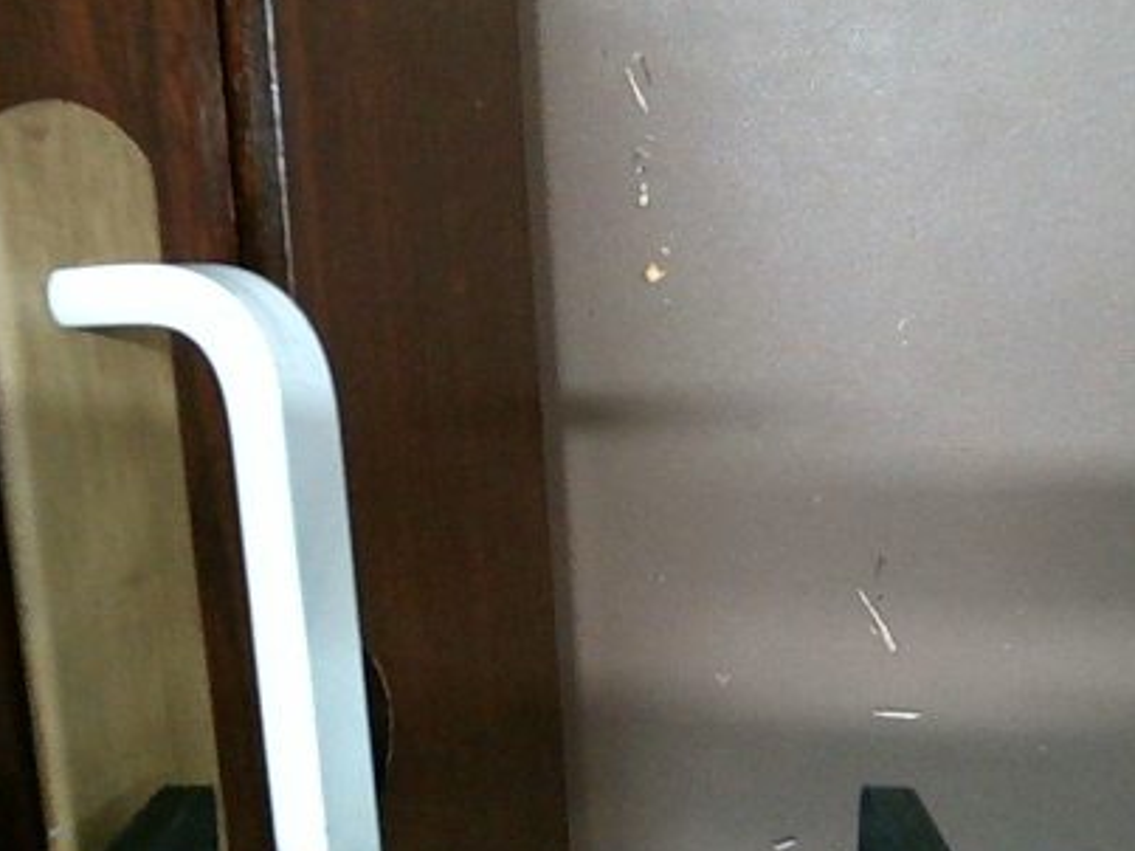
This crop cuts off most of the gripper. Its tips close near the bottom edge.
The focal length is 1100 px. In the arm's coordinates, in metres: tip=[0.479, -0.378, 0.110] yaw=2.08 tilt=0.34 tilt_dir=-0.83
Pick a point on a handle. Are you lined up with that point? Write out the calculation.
Handle: pixel (308, 643)
Spot straight below the gripper: (721, 573)
Error right in the image ≈ -0.012 m
Error up in the image ≈ 0.040 m, after correcting for the viewing angle (in raw pixels, the point is below the landing spot)
Image right, in the arm's axes = (cos(yaw), sin(yaw)) = (cos(2.08), sin(2.08)) = (-0.487, 0.873)
Image up, in the arm's axes = (-sin(yaw), cos(yaw)) = (-0.873, -0.487)
Move = error right × image right + error up × image up = -0.012 × (-0.487, 0.873) + 0.040 × (-0.873, -0.487) = (-0.029, -0.030) m
New position = tip + move = (0.479, -0.378) + (-0.029, -0.030) = (0.450, -0.408) m
Length of the move = √((-0.029)² + (-0.030)²) = 0.042 m
Lined up (within 0.02 m)? 0.042 ≥ 0.02, so no
